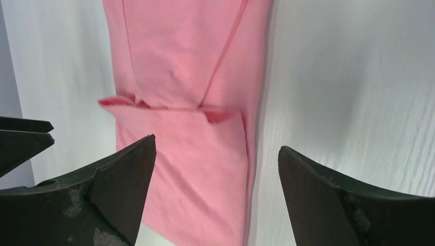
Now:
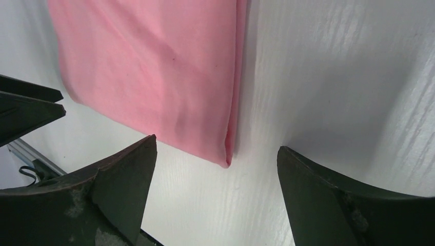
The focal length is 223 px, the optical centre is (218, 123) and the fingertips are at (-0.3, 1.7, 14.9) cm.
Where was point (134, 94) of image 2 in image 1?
[174, 222]
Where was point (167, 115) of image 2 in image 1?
[198, 241]
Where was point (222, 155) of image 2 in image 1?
out of view
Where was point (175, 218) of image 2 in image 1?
out of view
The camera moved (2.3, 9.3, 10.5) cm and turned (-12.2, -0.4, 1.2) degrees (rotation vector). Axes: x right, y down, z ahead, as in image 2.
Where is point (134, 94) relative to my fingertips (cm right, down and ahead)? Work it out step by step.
In image 1: (174, 222)
Lens distortion: small
With the camera's turn undone = (174, 222) rotated by (12.2, 0.4, -1.2) degrees = (180, 170)
Parallax in y = 170 - 94 = 76 px
Pixels from centre = 170 - 123 = 47 px
Depth = (focal length * move down - pixels from centre * move ahead) / parallax = (223 * 9.3 - 47 * 10.5) / 76 = (2073.9 - 493.5) / 76 = 1580.4 / 76 = 20.8 cm
Right of the camera = (x - centre x) * depth / focal length = (134 - 218) * 20.8 / 223 = -7.8 cm
Down from the camera = (y - centre y) * depth / focal length = (94 - 123) * 20.8 / 223 = -2.7 cm
From the fingertips = (right, down, depth) - fingertips = (-7.8, -2.7, 20.8) - (-0.3, 1.7, 14.9) = (-7.5, -4.4, 5.9) cm
Is that point where the fingertips would close? no
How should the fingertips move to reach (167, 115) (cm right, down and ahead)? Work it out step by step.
In image 1: (198, 241)
Lens distortion: small
With the camera's turn undone = (198, 241) rotated by (12.2, 0.4, -1.2) degrees = (203, 186)
Parallax in y = 186 - 115 = 71 px
Pixels from centre = 186 - 123 = 63 px
Depth = (focal length * move down - pixels from centre * move ahead) / parallax = (223 * 9.3 - 63 * 10.5) / 71 = (2073.9 - 661.5) / 71 = 1412.4 / 71 = 19.9 cm
Right of the camera = (x - centre x) * depth / focal length = (167 - 218) * 19.9 / 223 = -4.6 cm
Down from the camera = (y - centre y) * depth / focal length = (115 - 123) * 19.9 / 223 = -0.7 cm
From the fingertips = (right, down, depth) - fingertips = (-4.6, -0.7, 19.9) - (-0.3, 1.7, 14.9) = (-4.3, -2.4, 5.0) cm
Is that point where the fingertips would close? no
